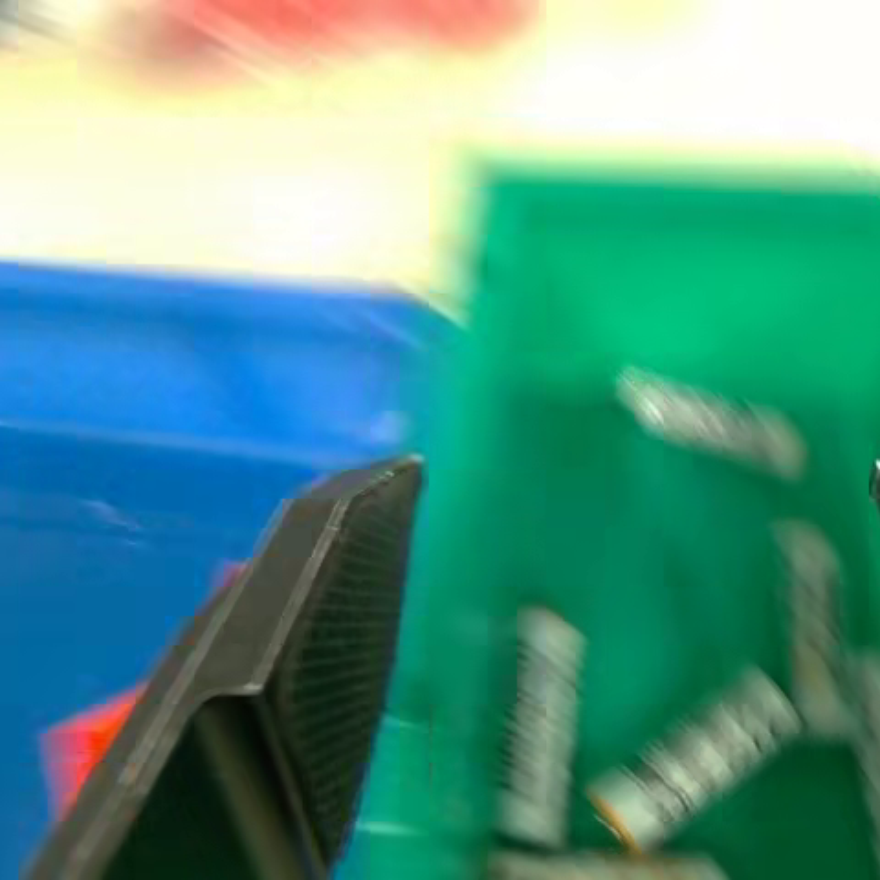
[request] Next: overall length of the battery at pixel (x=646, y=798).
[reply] Estimated 50mm.
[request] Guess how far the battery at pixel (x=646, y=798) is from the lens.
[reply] It's about 158mm away.
